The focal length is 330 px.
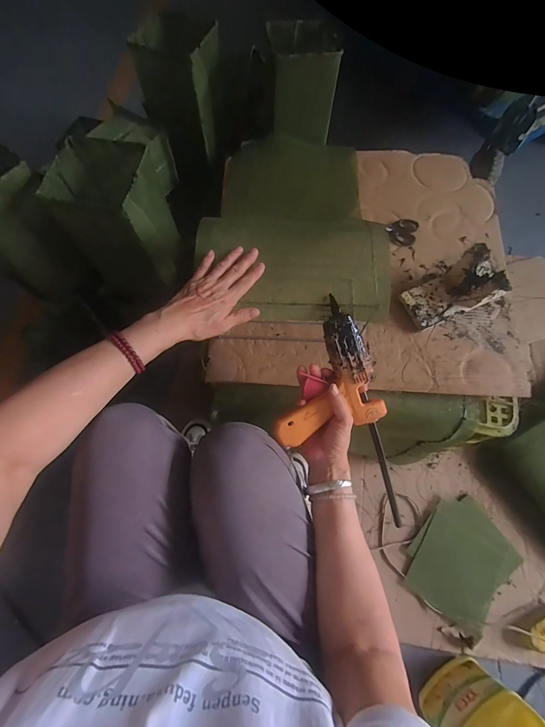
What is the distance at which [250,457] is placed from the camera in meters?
0.396

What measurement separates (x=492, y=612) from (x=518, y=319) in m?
0.771

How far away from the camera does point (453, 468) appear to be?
830 millimetres

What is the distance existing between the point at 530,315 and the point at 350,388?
2.832 feet

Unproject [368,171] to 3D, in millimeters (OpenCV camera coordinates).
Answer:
(216, -431, 731)

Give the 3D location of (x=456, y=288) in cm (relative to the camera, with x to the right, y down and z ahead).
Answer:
(33.6, -13.7, 59.6)

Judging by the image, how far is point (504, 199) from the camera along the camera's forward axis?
1.140m

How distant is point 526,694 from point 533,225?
51.19 inches

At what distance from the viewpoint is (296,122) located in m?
0.728

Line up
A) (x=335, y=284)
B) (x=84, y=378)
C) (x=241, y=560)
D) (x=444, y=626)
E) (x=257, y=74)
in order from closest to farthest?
(x=84, y=378)
(x=241, y=560)
(x=335, y=284)
(x=444, y=626)
(x=257, y=74)

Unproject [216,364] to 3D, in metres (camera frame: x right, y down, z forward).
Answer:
(-0.100, 0.001, 0.580)

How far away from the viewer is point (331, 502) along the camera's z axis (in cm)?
42.1

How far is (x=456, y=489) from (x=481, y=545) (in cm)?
12.5

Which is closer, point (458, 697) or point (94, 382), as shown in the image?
point (94, 382)

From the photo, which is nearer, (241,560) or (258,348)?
(241,560)

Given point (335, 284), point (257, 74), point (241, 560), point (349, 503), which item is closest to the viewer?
point (241, 560)

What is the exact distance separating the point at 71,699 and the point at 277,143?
3.021 feet

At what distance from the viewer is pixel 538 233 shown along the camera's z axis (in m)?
1.112

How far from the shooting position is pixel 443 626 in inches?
27.94

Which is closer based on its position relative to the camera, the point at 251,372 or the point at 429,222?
the point at 251,372

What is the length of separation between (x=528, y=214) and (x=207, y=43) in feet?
3.725

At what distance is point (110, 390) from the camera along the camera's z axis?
368 millimetres

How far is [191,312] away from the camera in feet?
1.364
